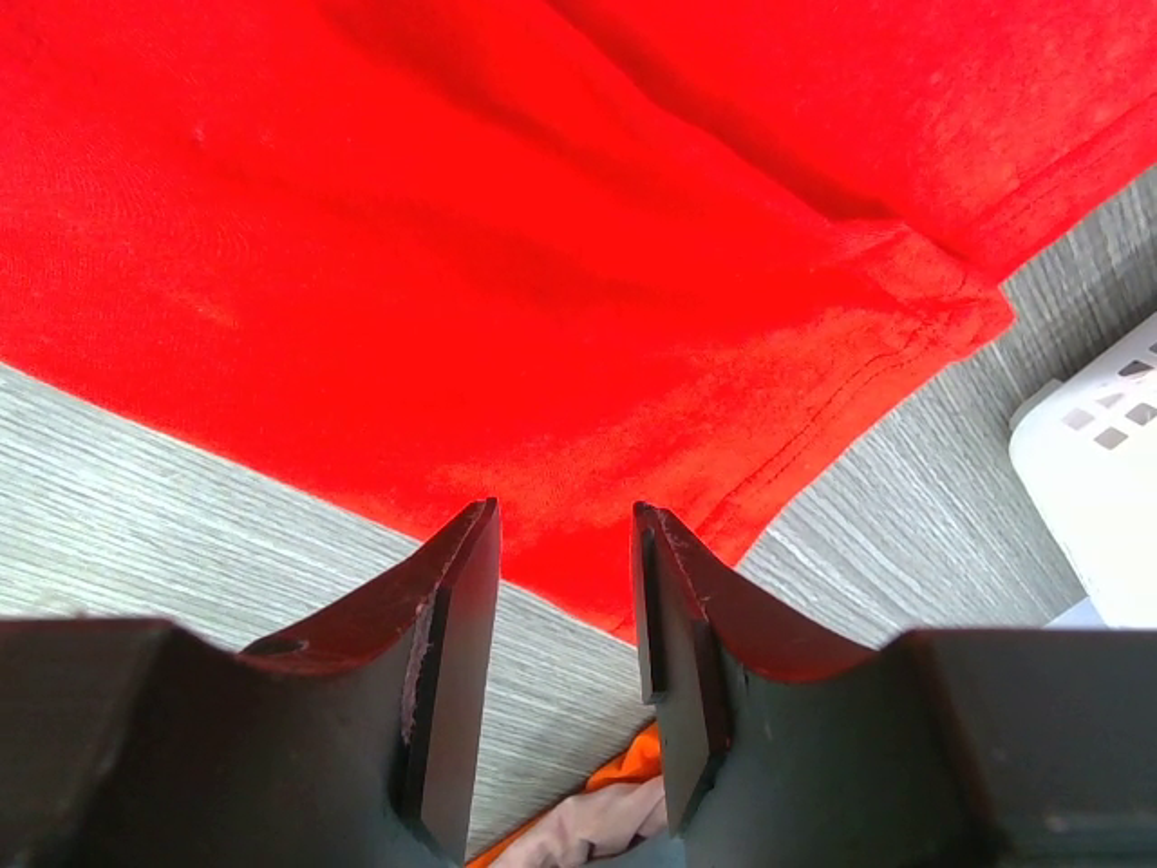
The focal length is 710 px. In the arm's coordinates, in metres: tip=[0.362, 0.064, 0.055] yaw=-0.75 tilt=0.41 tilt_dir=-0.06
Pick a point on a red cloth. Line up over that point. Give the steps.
Red cloth: at (564, 257)
Spot straight below the gripper: (522, 422)
Gap right in the image ~ 0.011 m
Gap up in the image ~ 0.042 m
Image right, in the arm's axes = (cos(yaw), sin(yaw)) = (cos(-0.75), sin(-0.75)) = (0.732, -0.682)
Image up, in the arm's axes = (-sin(yaw), cos(yaw)) = (0.682, 0.732)
Move = gap right * image right + gap up * image up = 0.011 * (0.732, -0.682) + 0.042 * (0.682, 0.732) = (0.037, 0.023) m
New position = tip + move = (0.362, 0.064) + (0.037, 0.023) = (0.399, 0.087) m
Distance to move = sqrt(0.037**2 + 0.023**2) = 0.044 m
Lined up already (within 0.02 m)? 0.044 >= 0.02, so no
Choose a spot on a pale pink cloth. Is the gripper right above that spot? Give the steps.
Pale pink cloth: at (597, 823)
Spot straight below the gripper: (522, 422)
Gap right in the image ~ 0.020 m
Gap up in the image ~ -0.192 m
Image right, in the arm's axes = (cos(yaw), sin(yaw)) = (cos(-0.75), sin(-0.75)) = (0.732, -0.682)
Image up, in the arm's axes = (-sin(yaw), cos(yaw)) = (0.682, 0.732)
Move = gap right * image right + gap up * image up = 0.020 * (0.732, -0.682) + (-0.192) * (0.682, 0.732) = (-0.116, -0.154) m
New position = tip + move = (0.362, 0.064) + (-0.116, -0.154) = (0.246, -0.090) m
Distance to move = sqrt((-0.116)**2 + (-0.154)**2) = 0.193 m
Lined up (within 0.02 m)? 0.193 >= 0.02, so no
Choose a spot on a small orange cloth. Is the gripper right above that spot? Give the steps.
Small orange cloth: at (640, 764)
Spot straight below the gripper: (522, 422)
Gap right in the image ~ 0.042 m
Gap up in the image ~ -0.173 m
Image right, in the arm's axes = (cos(yaw), sin(yaw)) = (cos(-0.75), sin(-0.75)) = (0.732, -0.682)
Image up, in the arm's axes = (-sin(yaw), cos(yaw)) = (0.682, 0.732)
Move = gap right * image right + gap up * image up = 0.042 * (0.732, -0.682) + (-0.173) * (0.682, 0.732) = (-0.087, -0.155) m
New position = tip + move = (0.362, 0.064) + (-0.087, -0.155) = (0.275, -0.091) m
Distance to move = sqrt((-0.087)**2 + (-0.155)**2) = 0.178 m
Lined up (within 0.02 m)? 0.178 >= 0.02, so no
